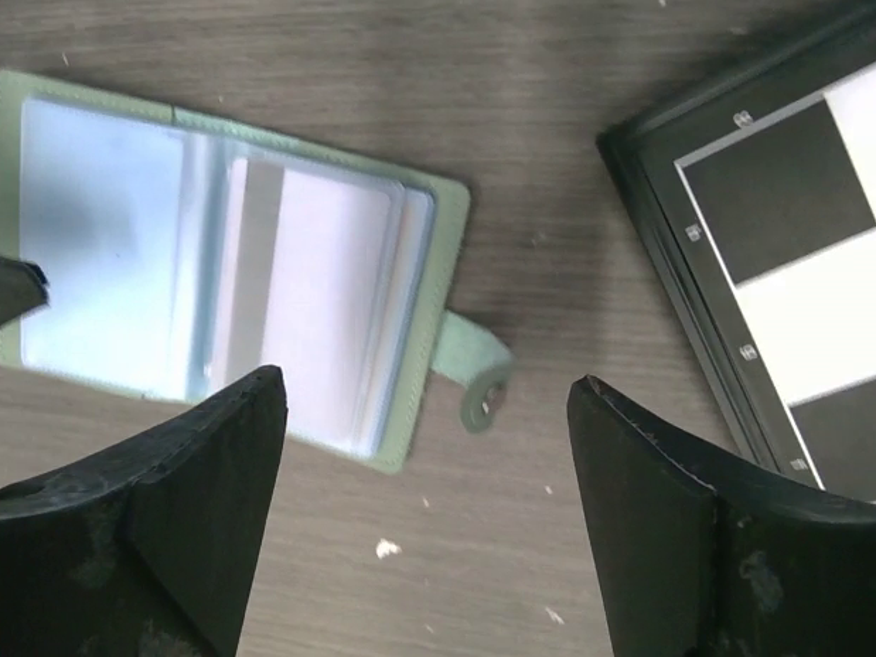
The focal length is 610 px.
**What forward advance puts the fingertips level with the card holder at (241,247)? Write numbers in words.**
Six centimetres

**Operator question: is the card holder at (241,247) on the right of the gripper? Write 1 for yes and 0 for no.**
0

